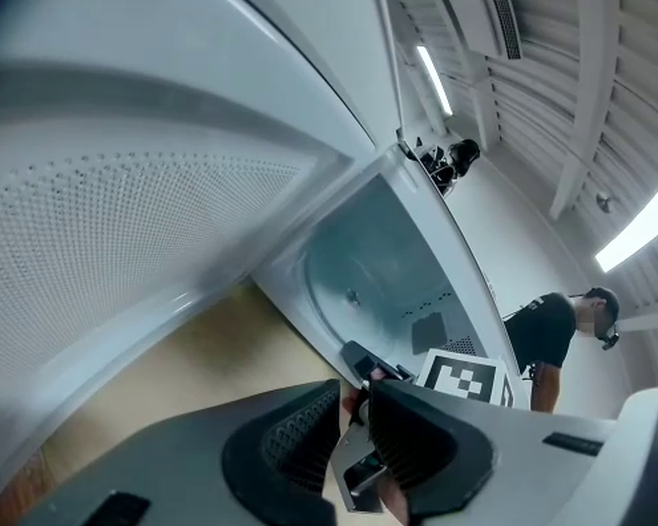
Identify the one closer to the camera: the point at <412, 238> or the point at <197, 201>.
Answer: the point at <197, 201>
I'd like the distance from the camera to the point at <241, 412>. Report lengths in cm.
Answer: 6.4 cm
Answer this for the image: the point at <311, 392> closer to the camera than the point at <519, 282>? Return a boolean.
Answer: true
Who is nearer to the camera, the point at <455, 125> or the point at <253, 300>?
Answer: the point at <253, 300>
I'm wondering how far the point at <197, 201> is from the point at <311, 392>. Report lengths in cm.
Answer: 9.9 cm
